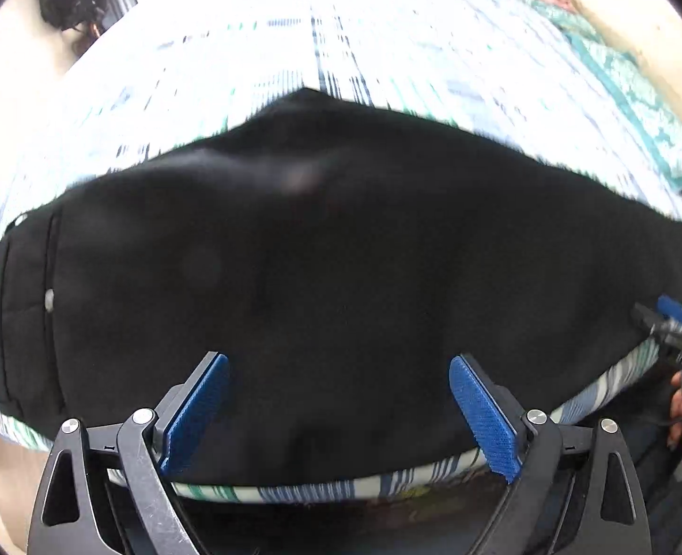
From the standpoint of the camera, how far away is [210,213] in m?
0.16

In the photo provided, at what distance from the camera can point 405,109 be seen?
23.5 centimetres

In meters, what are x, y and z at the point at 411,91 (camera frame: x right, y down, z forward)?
(0.073, -0.192, 0.250)

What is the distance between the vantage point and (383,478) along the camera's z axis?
0.13 meters

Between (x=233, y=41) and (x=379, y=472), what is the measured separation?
1.610ft

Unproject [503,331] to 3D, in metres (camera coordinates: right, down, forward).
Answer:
(0.098, 0.033, 0.155)

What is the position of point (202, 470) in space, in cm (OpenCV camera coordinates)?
(-7.4, 10.5, 11.9)

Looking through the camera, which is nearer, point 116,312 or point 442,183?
point 116,312

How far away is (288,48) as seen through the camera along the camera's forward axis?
10.80 inches

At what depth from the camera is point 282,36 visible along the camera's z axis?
0.954 ft

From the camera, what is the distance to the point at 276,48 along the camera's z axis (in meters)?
0.27

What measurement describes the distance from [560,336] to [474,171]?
0.450 feet

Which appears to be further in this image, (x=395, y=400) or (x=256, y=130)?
(x=256, y=130)

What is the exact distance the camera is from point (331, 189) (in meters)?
0.17

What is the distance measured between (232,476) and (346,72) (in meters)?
0.35

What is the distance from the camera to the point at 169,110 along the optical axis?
0.23 metres

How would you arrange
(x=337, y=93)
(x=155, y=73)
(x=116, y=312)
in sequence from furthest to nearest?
(x=155, y=73)
(x=337, y=93)
(x=116, y=312)

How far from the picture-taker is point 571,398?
0.501 ft

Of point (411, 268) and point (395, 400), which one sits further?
point (411, 268)

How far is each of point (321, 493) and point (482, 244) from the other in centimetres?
18.1

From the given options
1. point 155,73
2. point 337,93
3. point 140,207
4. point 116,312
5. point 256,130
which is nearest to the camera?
point 116,312

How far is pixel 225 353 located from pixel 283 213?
0.280 ft

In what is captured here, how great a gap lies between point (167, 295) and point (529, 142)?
35.4cm
